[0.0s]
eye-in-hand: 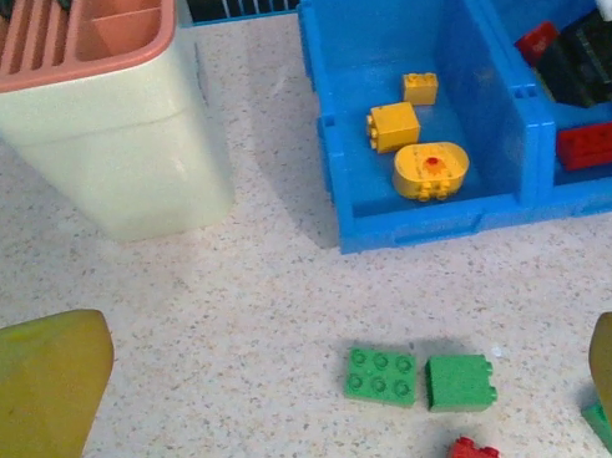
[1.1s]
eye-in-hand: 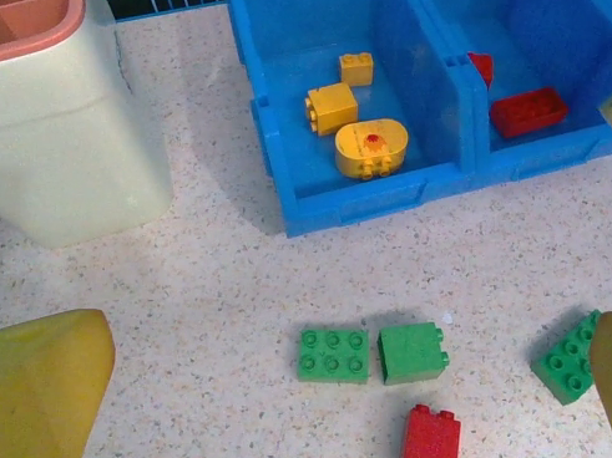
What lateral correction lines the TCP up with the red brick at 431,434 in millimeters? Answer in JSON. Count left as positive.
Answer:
{"left_mm": -52}
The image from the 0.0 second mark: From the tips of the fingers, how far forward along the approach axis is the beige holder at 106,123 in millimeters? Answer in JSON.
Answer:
{"value_mm": 202}
